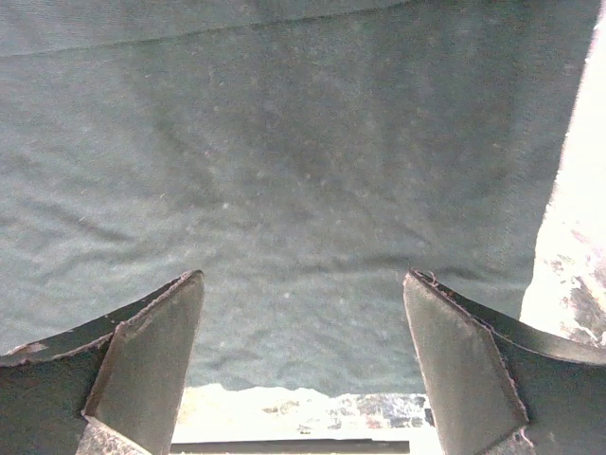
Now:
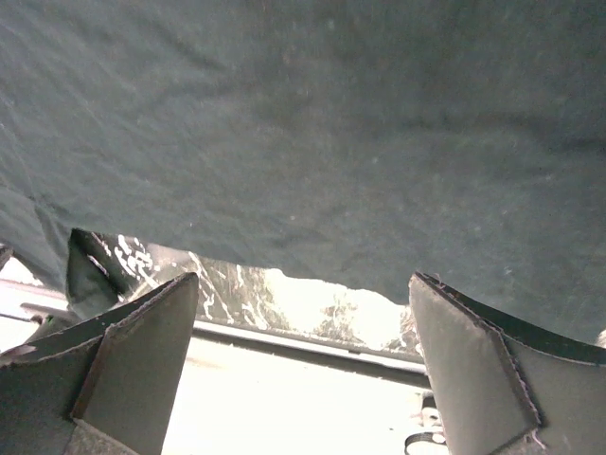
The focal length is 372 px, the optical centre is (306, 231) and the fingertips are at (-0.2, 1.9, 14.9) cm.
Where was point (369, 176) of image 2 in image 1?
[285, 307]
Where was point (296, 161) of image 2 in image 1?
[216, 302]
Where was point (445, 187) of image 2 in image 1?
[351, 307]
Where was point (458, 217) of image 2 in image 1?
[367, 326]
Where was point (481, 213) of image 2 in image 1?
[384, 322]
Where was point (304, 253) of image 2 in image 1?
[239, 369]
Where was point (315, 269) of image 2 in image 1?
[253, 380]
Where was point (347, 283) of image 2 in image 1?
[285, 387]
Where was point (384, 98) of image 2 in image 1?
[284, 252]
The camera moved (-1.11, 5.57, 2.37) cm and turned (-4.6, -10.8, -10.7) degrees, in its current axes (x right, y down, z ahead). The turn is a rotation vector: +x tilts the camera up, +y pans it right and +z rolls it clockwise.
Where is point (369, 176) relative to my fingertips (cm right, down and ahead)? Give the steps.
In image 1: (285, 307)
Lens distortion: small
Without the rotation = (285, 307) rotated by (4.6, 10.8, 10.7) degrees = (344, 278)
Shift in y = 278 − 176 = 102 px
Pixels from centre = 278 − 231 = 47 px
Depth = (focal length × move down − pixels from centre × move ahead) / shift = (372 × 5.57 − 47 × 2.37) / 102 = (2072.04 − 111.39) / 102 = 1960.65 / 102 = 19.2 cm
Right of the camera = (x − centre x) × depth / focal length = (369 − 306) × 19.2 / 372 = 3.3 cm
Down from the camera = (y − centre y) × depth / focal length = (176 − 231) × 19.2 / 372 = -2.8 cm
From the fingertips = (right, down, depth) − fingertips = (3.3, -2.8, 19.2) − (-0.2, 1.9, 14.9) = (3.5, -4.7, 4.3) cm
Between the fingers? no
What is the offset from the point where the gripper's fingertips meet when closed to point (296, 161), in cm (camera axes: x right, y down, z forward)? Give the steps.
In image 1: (216, 302)
Lens distortion: small
Without the rotation = (216, 302) rotated by (4.6, 10.8, 10.7) degrees = (280, 259)
Shift in y = 259 − 161 = 98 px
Pixels from centre = 259 − 231 = 28 px
Depth = (focal length × move down − pixels from centre × move ahead) / shift = (372 × 5.57 − 28 × 2.37) / 98 = (2072.04 − 66.36) / 98 = 2005.68 / 98 = 20.5 cm
Right of the camera = (x − centre x) × depth / focal length = (296 − 306) × 20.5 / 372 = -0.6 cm
Down from the camera = (y − centre y) × depth / focal length = (161 − 231) × 20.5 / 372 = -3.9 cm
From the fingertips = (right, down, depth) − fingertips = (-0.6, -3.9, 20.5) − (-0.2, 1.9, 14.9) = (-0.4, -5.8, 5.6) cm
Between the fingers? no
